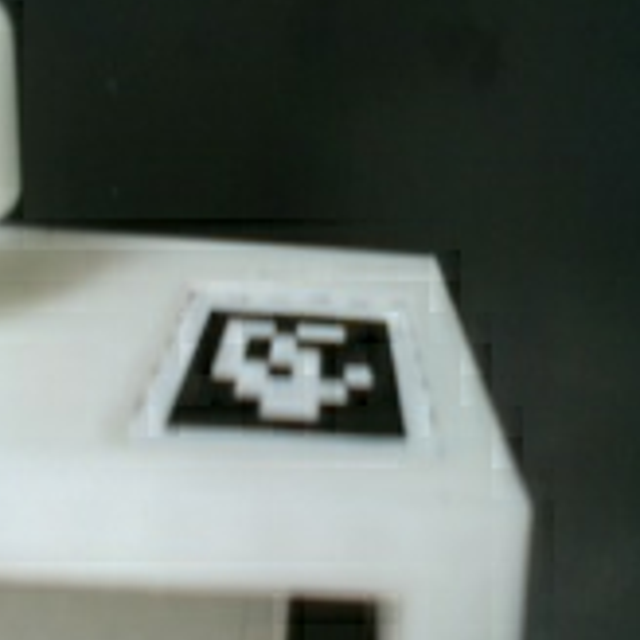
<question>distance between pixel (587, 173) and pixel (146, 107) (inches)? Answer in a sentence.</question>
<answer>It's about 3.7 inches.</answer>
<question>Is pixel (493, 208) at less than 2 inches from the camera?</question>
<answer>nope</answer>
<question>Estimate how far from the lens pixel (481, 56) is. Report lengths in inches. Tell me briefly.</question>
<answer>Depth: 4.9 inches.</answer>
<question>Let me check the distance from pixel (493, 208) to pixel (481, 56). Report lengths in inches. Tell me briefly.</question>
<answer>0.7 inches or so.</answer>
